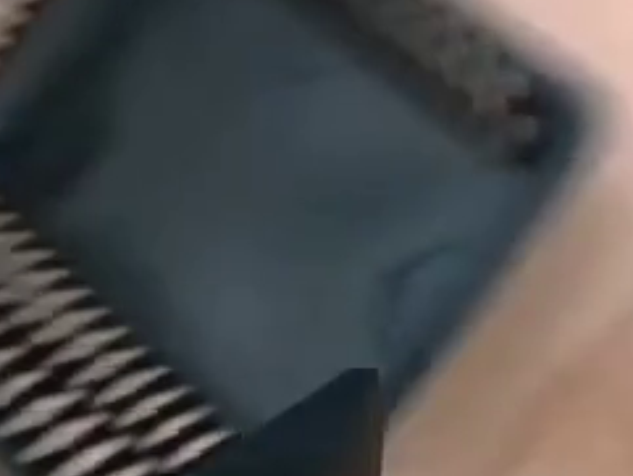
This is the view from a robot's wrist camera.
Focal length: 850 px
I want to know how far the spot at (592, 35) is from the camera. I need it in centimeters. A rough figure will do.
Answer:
Its depth is about 18 centimeters.
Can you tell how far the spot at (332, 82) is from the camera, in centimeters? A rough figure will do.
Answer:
It's about 20 centimeters away.
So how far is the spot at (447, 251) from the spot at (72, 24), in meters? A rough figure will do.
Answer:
Straight line: 0.12 meters.
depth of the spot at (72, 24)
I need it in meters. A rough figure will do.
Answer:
Somewhere near 0.23 meters.
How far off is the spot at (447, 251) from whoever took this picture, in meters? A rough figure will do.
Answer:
Roughly 0.19 meters from the viewpoint.
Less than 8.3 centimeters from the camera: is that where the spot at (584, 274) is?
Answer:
no
